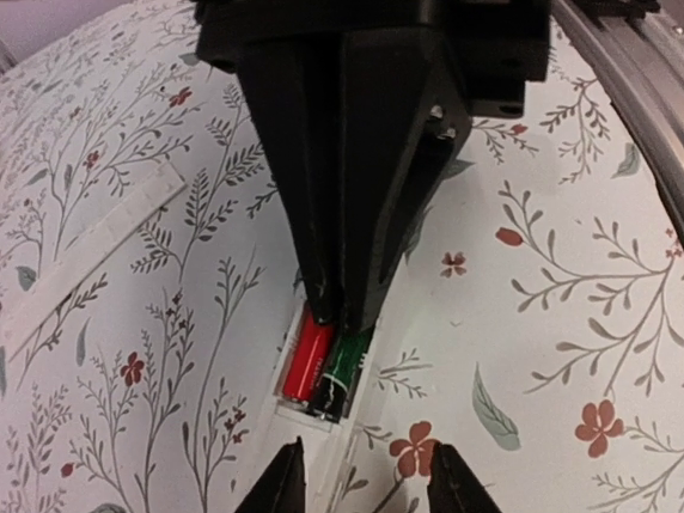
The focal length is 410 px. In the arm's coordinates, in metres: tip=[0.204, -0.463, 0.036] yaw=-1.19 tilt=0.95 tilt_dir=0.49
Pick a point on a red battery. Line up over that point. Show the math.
Red battery: at (316, 337)
Going straight down, the gripper lands at: (384, 460)
Offset right in the picture ≈ -0.017 m
Offset up in the picture ≈ 0.037 m
Picture right, in the arm's axes = (cos(yaw), sin(yaw)) = (cos(-1.19), sin(-1.19)) = (0.372, -0.928)
Picture up, in the arm's axes = (-sin(yaw), cos(yaw)) = (0.928, 0.372)
Move = offset right × picture right + offset up × picture up = -0.017 × (0.372, -0.928) + 0.037 × (0.928, 0.372) = (0.028, 0.030) m
Target = tip + move = (0.204, -0.463) + (0.028, 0.030) = (0.232, -0.433) m
Length of the move = √(0.028² + 0.030²) = 0.041 m
Lined up before moving (within 0.02 m)? 0.041 ≥ 0.02, so no
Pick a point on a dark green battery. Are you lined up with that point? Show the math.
Dark green battery: at (337, 379)
Going straight down, the gripper lands at: (384, 460)
Offset right in the picture ≈ -0.012 m
Offset up in the picture ≈ 0.025 m
Picture right, in the arm's axes = (cos(yaw), sin(yaw)) = (cos(-1.19), sin(-1.19)) = (0.372, -0.928)
Picture up, in the arm's axes = (-sin(yaw), cos(yaw)) = (0.928, 0.372)
Move = offset right × picture right + offset up × picture up = -0.012 × (0.372, -0.928) + 0.025 × (0.928, 0.372) = (0.019, 0.020) m
Target = tip + move = (0.204, -0.463) + (0.019, 0.020) = (0.223, -0.443) m
Length of the move = √(0.019² + 0.020²) = 0.028 m
Lined up (within 0.02 m)? 0.028 ≥ 0.02, so no
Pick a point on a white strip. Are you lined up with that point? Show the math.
White strip: at (101, 239)
Going straight down, the gripper lands at: (384, 460)
Offset right in the picture ≈ -0.152 m
Offset up in the picture ≈ 0.099 m
Picture right, in the arm's axes = (cos(yaw), sin(yaw)) = (cos(-1.19), sin(-1.19)) = (0.372, -0.928)
Picture up, in the arm's axes = (-sin(yaw), cos(yaw)) = (0.928, 0.372)
Move = offset right × picture right + offset up × picture up = -0.152 × (0.372, -0.928) + 0.099 × (0.928, 0.372) = (0.035, 0.178) m
Target = tip + move = (0.204, -0.463) + (0.035, 0.178) = (0.239, -0.285) m
Length of the move = √(0.035² + 0.178²) = 0.181 m
Lined up (within 0.02 m)? 0.181 ≥ 0.02, so no
